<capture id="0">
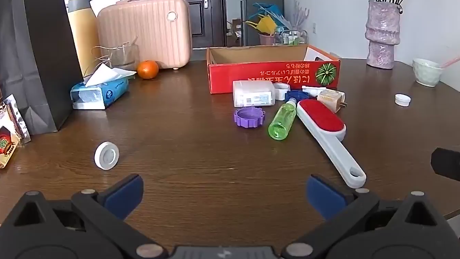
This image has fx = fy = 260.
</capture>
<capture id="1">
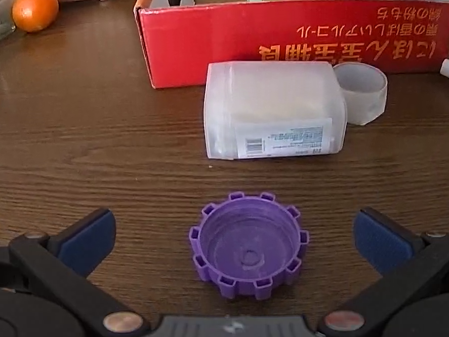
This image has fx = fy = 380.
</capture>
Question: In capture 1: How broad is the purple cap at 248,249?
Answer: I'd put it at 5.3 centimetres.

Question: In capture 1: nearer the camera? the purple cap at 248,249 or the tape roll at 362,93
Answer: The purple cap is in front.

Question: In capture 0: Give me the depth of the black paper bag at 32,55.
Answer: Estimated at 38.4 centimetres.

